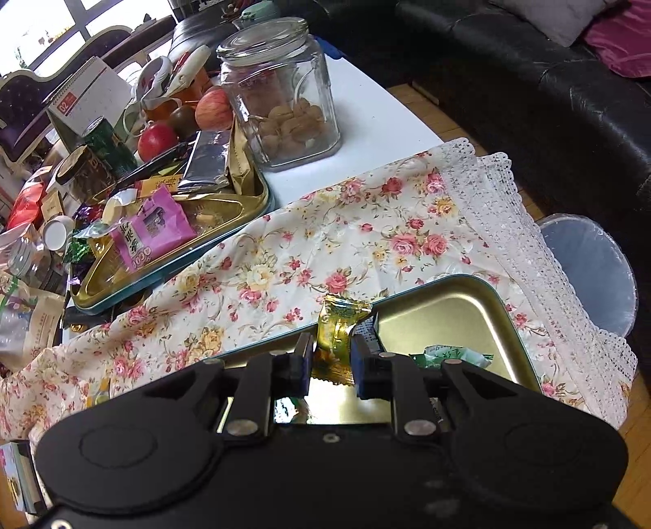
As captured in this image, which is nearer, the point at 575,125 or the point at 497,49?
the point at 575,125

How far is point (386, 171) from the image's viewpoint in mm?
313

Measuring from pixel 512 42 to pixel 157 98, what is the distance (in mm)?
737

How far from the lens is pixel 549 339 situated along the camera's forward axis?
0.232m

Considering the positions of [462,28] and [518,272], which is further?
[462,28]

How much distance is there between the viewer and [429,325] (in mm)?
266

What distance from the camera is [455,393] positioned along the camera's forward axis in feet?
0.241

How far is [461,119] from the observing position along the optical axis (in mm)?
743

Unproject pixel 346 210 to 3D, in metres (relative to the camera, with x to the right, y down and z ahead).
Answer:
(0.014, -0.061, 0.325)

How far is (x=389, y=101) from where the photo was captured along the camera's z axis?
0.438 metres

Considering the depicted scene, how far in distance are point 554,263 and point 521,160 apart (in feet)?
1.442

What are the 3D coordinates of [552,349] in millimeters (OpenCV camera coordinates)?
(210, 79, 228)

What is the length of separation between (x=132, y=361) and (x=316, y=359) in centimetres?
29.5

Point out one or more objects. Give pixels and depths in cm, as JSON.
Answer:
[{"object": "black sofa", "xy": [529, 81], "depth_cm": 41.3}, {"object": "lined bin", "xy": [589, 268], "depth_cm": 34.1}, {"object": "gold-wrapped candy", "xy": [337, 325], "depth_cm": 13.6}]

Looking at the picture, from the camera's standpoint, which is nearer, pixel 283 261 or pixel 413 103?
pixel 283 261

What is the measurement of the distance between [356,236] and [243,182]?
13.8 centimetres

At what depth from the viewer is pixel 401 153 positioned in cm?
37.8

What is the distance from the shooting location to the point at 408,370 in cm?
8.6
